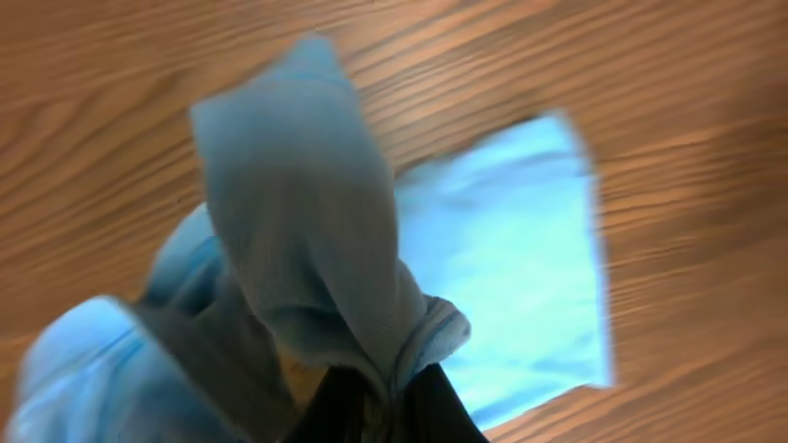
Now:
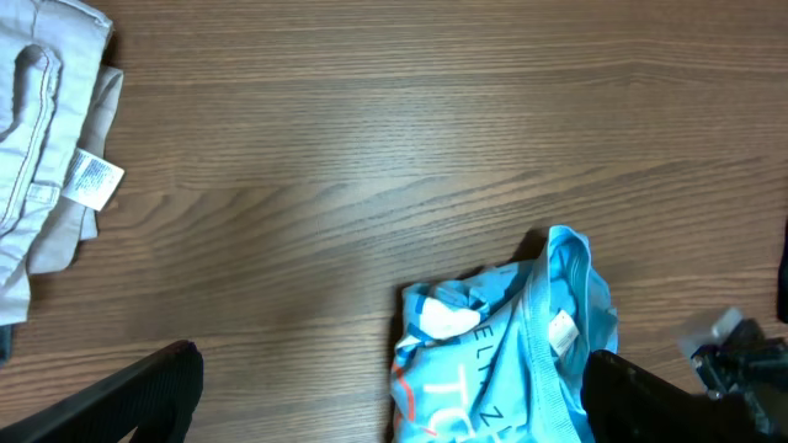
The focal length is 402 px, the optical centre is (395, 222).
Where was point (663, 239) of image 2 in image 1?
[712, 64]
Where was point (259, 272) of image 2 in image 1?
[87, 232]
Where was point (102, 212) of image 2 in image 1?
out of view
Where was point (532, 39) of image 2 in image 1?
out of view
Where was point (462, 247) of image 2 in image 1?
[381, 139]
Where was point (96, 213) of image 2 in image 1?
out of view
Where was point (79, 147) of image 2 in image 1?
out of view
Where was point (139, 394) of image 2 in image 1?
on the gripper
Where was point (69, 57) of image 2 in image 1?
out of view
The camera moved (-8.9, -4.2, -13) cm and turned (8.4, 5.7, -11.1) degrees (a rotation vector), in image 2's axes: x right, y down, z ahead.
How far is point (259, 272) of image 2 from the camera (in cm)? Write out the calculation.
In image 1: (87, 232)
Lens distortion: small
Without the rotation = (87, 232) rotated by (-8.4, -5.7, 11.1) degrees = (15, 225)
Parallax in x = 15 - 259 = -244 px
Pixels from centre = 15 - 395 = -380 px
Depth = (focal length × move right - pixels from centre × move ahead) / parallax = (402 × (-8.9) - (-380) × (-13)) / (-244) = (-3577.8 - 4940) / (-244) = -8517.8 / (-244) = 34.9 cm
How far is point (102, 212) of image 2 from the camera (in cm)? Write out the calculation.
In image 1: out of view, so can't triangulate
Depth ≈ 32.3 cm
